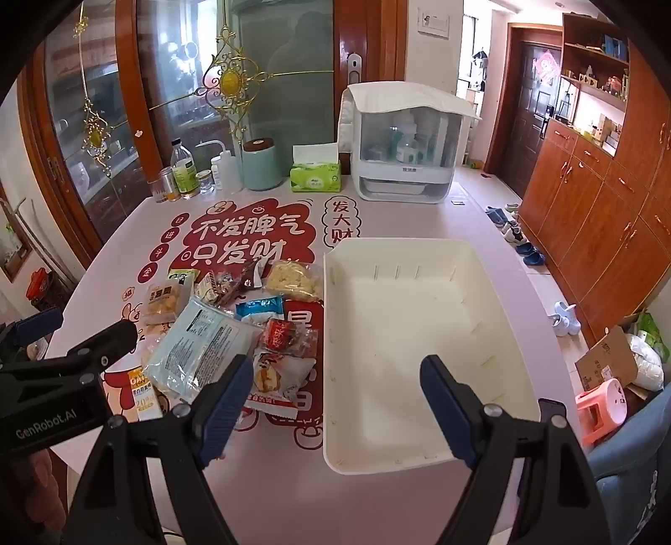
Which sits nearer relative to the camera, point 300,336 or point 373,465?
point 373,465

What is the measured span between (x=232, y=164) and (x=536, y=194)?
214.6 cm

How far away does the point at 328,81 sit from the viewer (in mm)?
535

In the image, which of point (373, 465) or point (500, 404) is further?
point (500, 404)

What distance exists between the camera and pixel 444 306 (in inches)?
15.85

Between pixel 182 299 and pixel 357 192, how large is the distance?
0.499 m

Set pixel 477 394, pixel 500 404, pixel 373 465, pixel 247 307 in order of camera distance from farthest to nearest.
pixel 247 307
pixel 477 394
pixel 500 404
pixel 373 465

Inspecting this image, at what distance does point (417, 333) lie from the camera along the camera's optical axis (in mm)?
372

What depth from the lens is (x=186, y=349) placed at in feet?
0.970

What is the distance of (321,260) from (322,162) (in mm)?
322

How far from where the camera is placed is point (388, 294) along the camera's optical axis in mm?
421

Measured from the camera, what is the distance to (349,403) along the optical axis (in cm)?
30.5

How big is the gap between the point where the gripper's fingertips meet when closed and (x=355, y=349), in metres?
0.236

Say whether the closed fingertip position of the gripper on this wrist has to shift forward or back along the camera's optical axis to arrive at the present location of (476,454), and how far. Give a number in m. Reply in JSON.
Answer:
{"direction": "back", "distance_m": 0.070}

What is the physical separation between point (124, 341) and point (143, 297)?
1.403 feet

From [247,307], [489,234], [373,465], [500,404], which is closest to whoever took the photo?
[373,465]

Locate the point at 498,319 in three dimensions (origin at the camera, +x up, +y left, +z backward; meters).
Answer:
(-0.043, -0.223, -0.302)

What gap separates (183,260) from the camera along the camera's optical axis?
1.602 ft

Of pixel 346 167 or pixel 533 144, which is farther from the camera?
pixel 533 144

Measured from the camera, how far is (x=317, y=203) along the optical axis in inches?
24.23

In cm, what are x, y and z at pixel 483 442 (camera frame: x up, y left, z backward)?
(-5.0, -4.8, -6.3)

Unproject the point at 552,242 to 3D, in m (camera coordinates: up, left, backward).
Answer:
(0.353, -1.643, -1.410)

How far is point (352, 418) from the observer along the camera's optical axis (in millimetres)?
291

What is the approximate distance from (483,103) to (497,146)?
1.870 feet

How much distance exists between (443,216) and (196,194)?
0.730 metres

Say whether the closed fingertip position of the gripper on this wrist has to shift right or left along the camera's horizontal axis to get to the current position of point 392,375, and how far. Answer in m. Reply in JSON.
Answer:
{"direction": "right", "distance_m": 0.076}

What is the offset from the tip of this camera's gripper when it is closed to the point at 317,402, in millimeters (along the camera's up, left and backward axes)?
(-111, 26, -180)
